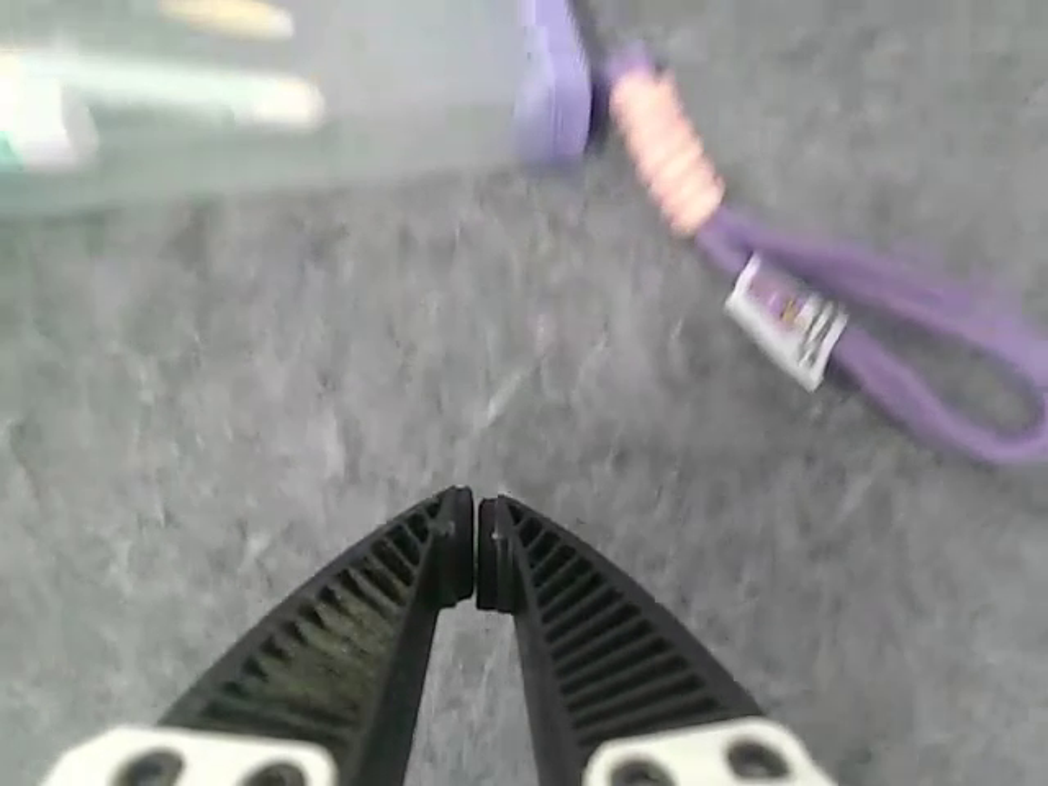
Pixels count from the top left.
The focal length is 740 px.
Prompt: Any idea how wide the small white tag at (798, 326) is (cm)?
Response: 2.0 centimetres

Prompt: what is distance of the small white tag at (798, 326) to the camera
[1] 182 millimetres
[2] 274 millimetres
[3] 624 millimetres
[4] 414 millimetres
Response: 1

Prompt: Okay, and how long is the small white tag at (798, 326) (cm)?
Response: 2.8 centimetres

